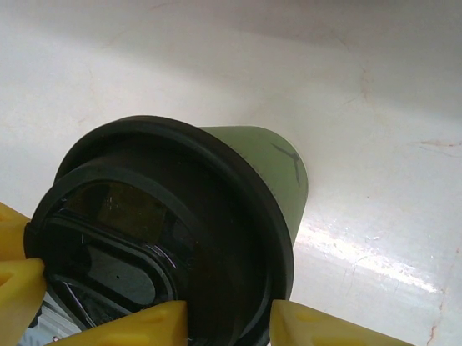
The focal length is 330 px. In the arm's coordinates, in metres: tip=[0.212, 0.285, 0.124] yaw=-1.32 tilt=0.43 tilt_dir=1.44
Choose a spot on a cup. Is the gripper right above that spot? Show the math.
Cup: at (170, 267)
Spot straight below the gripper: (231, 317)
Gap right in the picture ≈ -0.014 m
Gap up in the picture ≈ 0.017 m
Picture right, in the arm's axes = (cos(yaw), sin(yaw)) = (cos(-1.32), sin(-1.32)) = (0.248, -0.969)
Picture up, in the arm's axes = (-sin(yaw), cos(yaw)) = (0.969, 0.248)
Move = gap right × picture right + gap up × picture up = -0.014 × (0.248, -0.969) + 0.017 × (0.969, 0.248) = (0.013, 0.018) m
Target = tip + move = (0.212, 0.285) + (0.013, 0.018) = (0.225, 0.303) m
Distance to move = √(0.013² + 0.018²) = 0.022 m
Lined up (within 0.02 m)? 0.022 ≥ 0.02, so no
